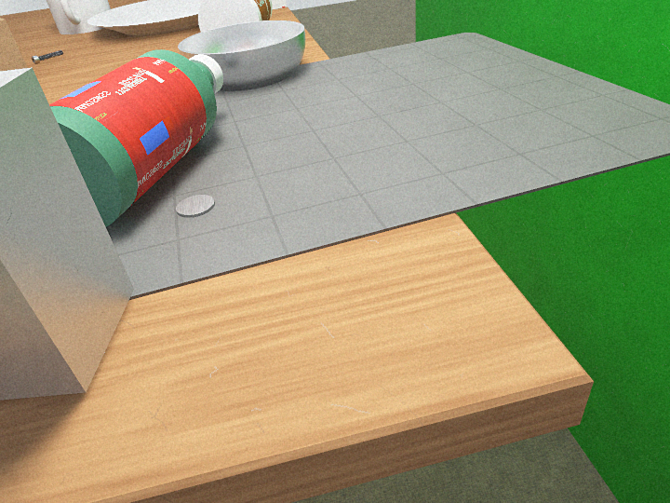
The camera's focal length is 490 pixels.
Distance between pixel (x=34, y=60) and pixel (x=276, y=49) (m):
0.39
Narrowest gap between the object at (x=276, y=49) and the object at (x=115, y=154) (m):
0.04
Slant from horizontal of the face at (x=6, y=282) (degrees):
90
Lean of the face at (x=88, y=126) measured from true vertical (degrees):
50
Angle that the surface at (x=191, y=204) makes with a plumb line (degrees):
90
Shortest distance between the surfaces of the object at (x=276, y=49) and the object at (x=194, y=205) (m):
0.18
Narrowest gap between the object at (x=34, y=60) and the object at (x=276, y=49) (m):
0.27
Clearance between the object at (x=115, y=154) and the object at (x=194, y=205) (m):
0.02
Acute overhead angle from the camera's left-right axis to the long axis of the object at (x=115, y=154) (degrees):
76
